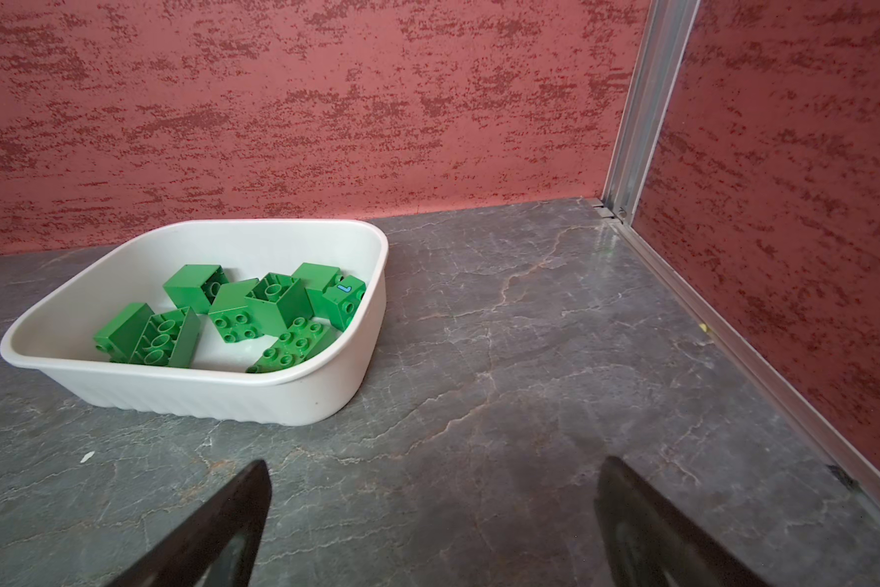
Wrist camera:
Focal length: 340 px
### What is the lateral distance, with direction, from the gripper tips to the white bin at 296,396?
Left by 7.3 centimeters.

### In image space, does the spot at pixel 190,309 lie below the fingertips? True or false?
False.

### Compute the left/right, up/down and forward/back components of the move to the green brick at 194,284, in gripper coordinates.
Left by 20.6 centimeters, down by 4.4 centimeters, forward by 21.0 centimeters.

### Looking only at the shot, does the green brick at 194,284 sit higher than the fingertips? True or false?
True.

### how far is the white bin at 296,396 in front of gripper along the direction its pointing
8.5 centimeters.

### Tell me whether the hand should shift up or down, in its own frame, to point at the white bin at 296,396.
Down.

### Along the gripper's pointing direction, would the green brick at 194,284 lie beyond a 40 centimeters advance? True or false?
False.

